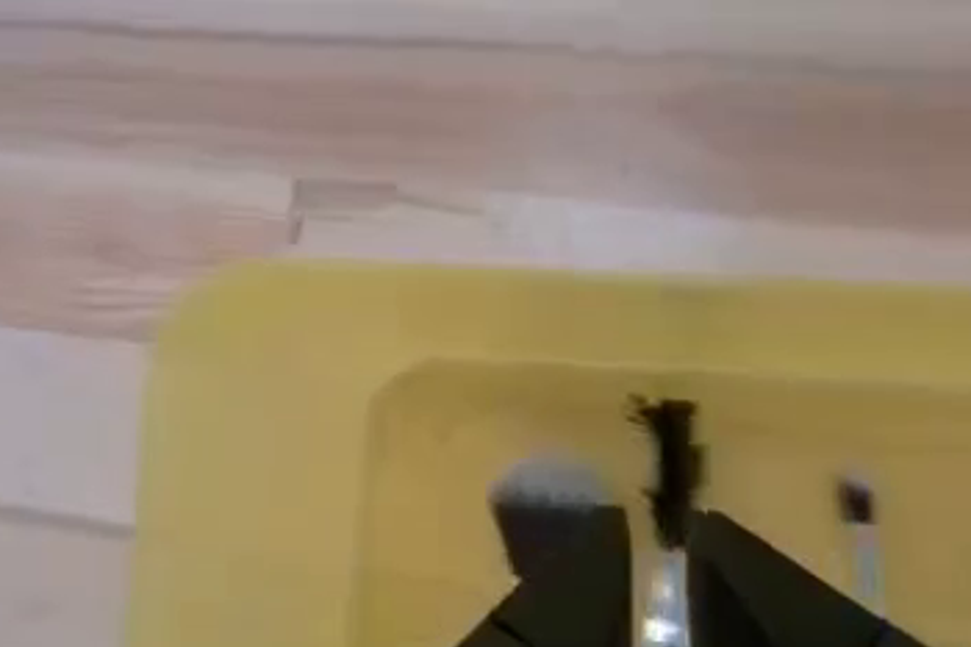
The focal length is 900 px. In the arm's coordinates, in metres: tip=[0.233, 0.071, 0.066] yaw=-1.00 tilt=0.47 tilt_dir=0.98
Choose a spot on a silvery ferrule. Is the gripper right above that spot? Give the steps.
Silvery ferrule: pixel (656, 615)
Going straight down, the gripper lands at: (705, 506)
Error right in the image: about -0.010 m
Error up in the image: about -0.022 m
Image right, in the arm's axes = (cos(yaw), sin(yaw)) = (cos(-1.00), sin(-1.00)) = (0.540, -0.841)
Image up, in the arm's axes = (-sin(yaw), cos(yaw)) = (0.841, 0.540)
Move = error right * image right + error up * image up = -0.010 * (0.540, -0.841) + (-0.022) * (0.841, 0.540) = (-0.024, -0.003) m
Goal = tip + move = (0.233, 0.071) + (-0.024, -0.003) = (0.209, 0.068) m
Length of the move = sqrt((-0.024)^2 + (-0.003)^2) = 0.024 m
Lined up (within 0.02 m)? 0.024 >= 0.02, so no
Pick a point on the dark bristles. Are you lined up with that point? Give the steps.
Dark bristles: pixel (664, 442)
Going straight down, the gripper lands at: (705, 506)
Error right in the image: about -0.008 m
Error up in the image: about 0.013 m
Image right, in the arm's axes = (cos(yaw), sin(yaw)) = (cos(-1.00), sin(-1.00)) = (0.540, -0.841)
Image up, in the arm's axes = (-sin(yaw), cos(yaw)) = (0.841, 0.540)
Move = error right * image right + error up * image up = -0.008 * (0.540, -0.841) + 0.013 * (0.841, 0.540) = (0.007, 0.014) m
Goal = tip + move = (0.233, 0.071) + (0.007, 0.014) = (0.240, 0.085) m
Length of the move = sqrt(0.007^2 + 0.014^2) = 0.016 m
Lined up (within 0.02 m)? 0.016 < 0.02, so yes
